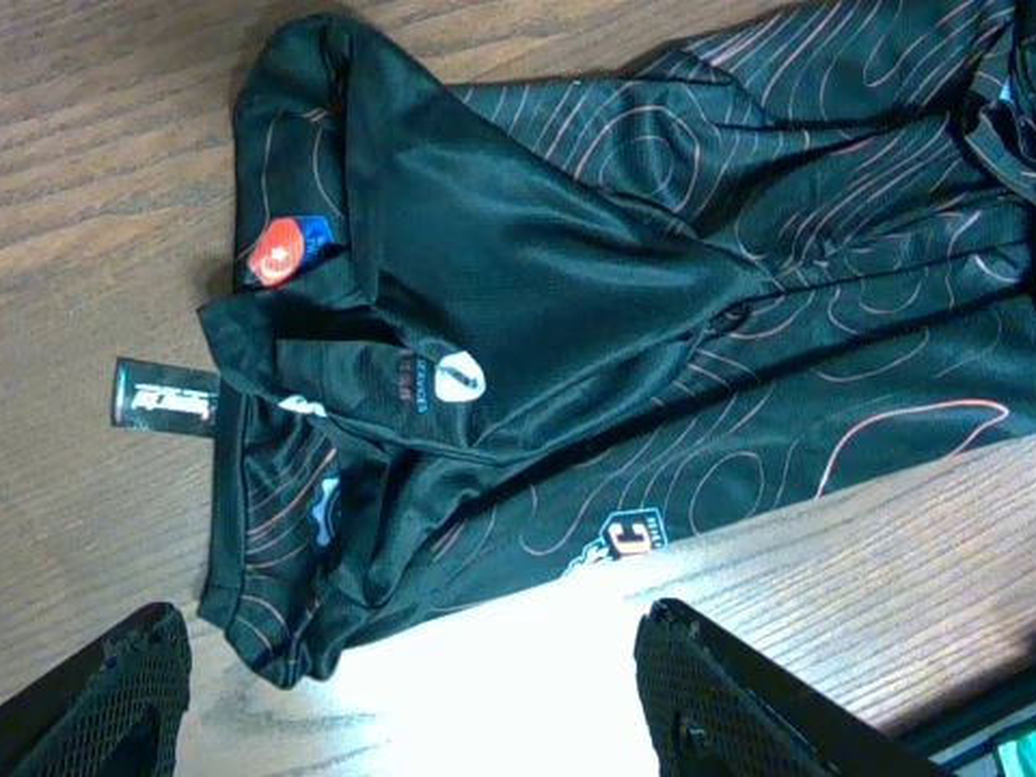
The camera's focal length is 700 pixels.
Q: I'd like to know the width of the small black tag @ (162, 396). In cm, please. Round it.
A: 3 centimeters
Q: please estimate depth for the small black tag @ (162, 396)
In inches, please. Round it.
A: 12 inches
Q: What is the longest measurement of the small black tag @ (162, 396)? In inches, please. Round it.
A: 2 inches
